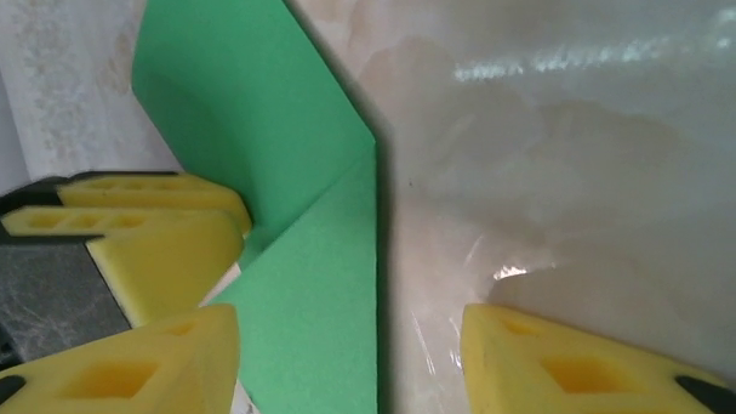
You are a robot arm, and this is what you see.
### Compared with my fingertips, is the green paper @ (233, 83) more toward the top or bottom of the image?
Top.

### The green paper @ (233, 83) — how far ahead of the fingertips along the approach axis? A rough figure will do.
About 7 centimetres.

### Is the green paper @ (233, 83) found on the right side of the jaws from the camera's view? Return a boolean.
False

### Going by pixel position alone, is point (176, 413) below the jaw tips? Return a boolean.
True.

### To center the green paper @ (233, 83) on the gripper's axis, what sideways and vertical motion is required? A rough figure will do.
3 centimetres left, 3 centimetres up.

